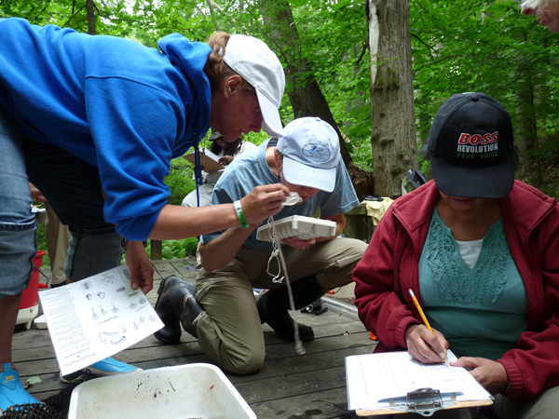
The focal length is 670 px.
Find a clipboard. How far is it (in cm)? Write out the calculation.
Position in the image: (422, 403)
Edge pixels: (355, 411), (492, 399)
Size in pixels = √((492 - 355)² + (411 - 399)²) = 138 px
Physical size ≈ 22.0 cm
Depth = focal length × physical size / size in pixels = 670 × 22.0 / 138 = 106.8 cm
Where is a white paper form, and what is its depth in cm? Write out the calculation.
Position in the image: (403, 379)
Edge pixels: (347, 377), (484, 388)
Size in pixels = √((484 - 347)² + (388 - 377)²) = 137 px
Physical size ≈ 23.4 cm
Depth = focal length × physical size / size in pixels = 670 × 23.4 / 137 = 114.4 cm
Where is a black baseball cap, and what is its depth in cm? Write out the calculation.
Position in the image: (472, 147)
Edge pixels: (465, 93), (479, 196)
Size in pixels = √((479 - 465)² + (196 - 93)²) = 104 px
Physical size ≈ 18.7 cm
Depth = focal length × physical size / size in pixels = 670 × 18.7 / 104 = 120.5 cm
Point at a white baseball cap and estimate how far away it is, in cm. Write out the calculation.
Position in the image: (259, 76)
Edge pixels: (240, 34), (281, 135)
Size in pixels = √((281 - 240)² + (135 - 34)²) = 109 px
Physical size ≈ 20.9 cm
Depth = focal length × physical size / size in pixels = 670 × 20.9 / 109 = 128.5 cm
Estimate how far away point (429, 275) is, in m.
1.275
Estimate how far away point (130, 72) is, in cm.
113.7
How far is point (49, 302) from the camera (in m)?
1.200
